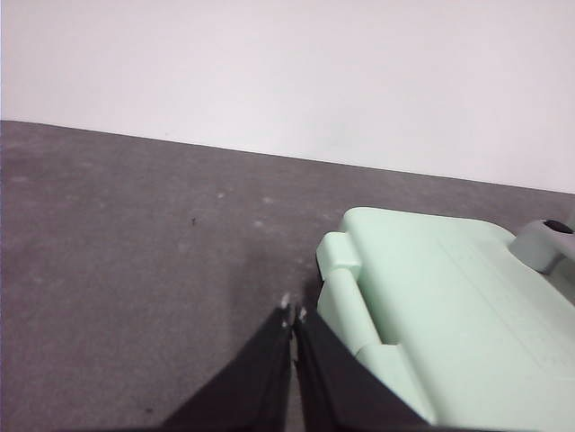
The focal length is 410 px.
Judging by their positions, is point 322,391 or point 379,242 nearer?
point 322,391

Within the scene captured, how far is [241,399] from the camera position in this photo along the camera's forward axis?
2.87 inches

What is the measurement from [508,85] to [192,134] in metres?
0.560

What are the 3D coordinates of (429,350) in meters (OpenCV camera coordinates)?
(0.071, 0.071, 0.217)

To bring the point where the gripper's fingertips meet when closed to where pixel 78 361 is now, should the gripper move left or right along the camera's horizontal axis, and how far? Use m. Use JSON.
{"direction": "left", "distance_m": 0.143}

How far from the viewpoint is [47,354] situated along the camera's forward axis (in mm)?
273

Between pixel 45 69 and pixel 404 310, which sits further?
pixel 45 69

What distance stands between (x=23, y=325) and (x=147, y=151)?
1.241ft

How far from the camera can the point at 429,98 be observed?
0.718 m

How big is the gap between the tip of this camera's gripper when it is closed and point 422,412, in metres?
0.105

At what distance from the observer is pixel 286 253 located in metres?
0.441

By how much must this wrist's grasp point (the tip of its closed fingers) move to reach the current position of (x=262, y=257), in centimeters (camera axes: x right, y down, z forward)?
(-3.3, 1.6, 29.2)

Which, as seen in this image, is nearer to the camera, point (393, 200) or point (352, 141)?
point (393, 200)

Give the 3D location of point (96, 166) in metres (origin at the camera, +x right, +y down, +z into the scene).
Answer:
(-0.262, -0.067, 0.544)

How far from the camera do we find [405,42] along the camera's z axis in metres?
0.666

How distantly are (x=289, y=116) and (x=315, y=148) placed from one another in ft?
0.247

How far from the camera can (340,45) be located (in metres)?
0.654

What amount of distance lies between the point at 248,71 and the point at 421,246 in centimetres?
45.3

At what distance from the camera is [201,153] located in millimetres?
663

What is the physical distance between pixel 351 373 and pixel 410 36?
68.8 centimetres

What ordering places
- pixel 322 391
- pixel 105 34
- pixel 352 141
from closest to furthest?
1. pixel 322 391
2. pixel 105 34
3. pixel 352 141

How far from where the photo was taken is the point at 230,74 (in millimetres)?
652

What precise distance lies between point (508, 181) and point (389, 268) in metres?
0.662

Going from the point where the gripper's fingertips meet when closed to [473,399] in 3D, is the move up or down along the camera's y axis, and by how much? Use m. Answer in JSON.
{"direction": "down", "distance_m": 0.058}

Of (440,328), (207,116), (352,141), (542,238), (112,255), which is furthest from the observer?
(352,141)

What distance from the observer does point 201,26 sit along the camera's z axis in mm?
614

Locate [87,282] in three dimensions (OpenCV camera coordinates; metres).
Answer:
(-0.172, 0.055, 0.342)
